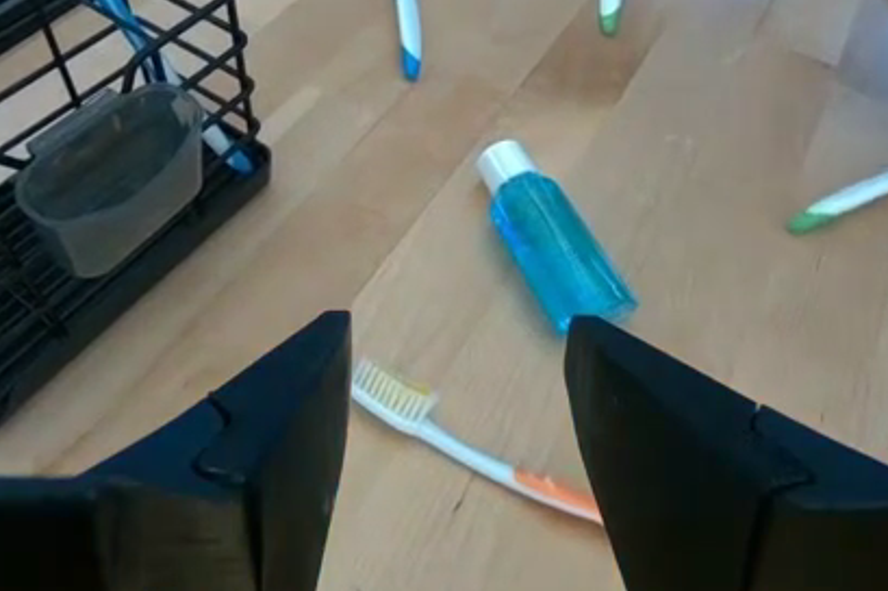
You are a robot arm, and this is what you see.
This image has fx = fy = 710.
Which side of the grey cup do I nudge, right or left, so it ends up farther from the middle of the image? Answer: right
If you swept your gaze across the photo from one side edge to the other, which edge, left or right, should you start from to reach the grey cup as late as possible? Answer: right
